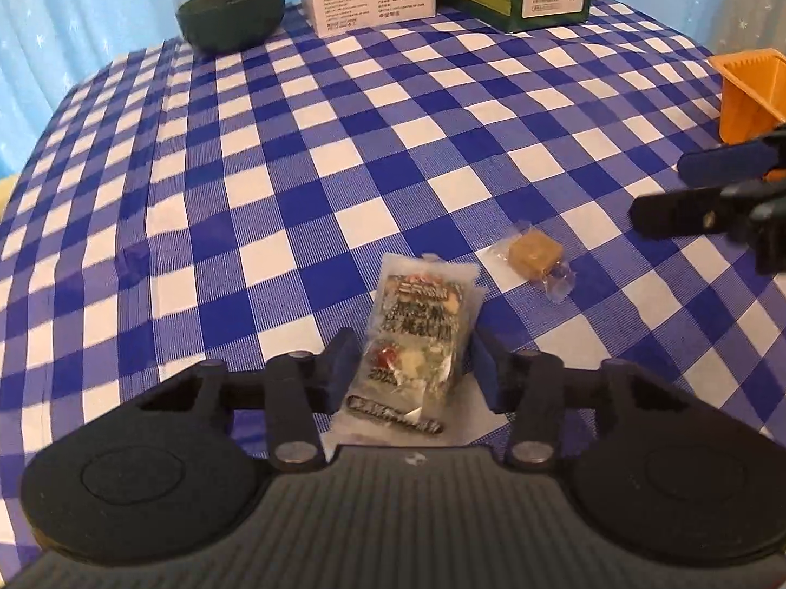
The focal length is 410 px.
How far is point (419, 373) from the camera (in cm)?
13.7
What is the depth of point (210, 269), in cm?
19.4
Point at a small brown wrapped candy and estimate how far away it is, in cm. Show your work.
Position in the image: (535, 253)
Opposite edges: (509, 236), (573, 286)
Apparent size = sqrt((573 - 509)^2 + (286 - 236)^2) = 81 px
Real size ≈ 3.9 cm
Depth = focal length * real size / apparent size = 410 * 3.9 / 81 = 19.7 cm
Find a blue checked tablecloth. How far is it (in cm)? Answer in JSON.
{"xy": [318, 156], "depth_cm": 24.5}
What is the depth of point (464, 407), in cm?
14.7
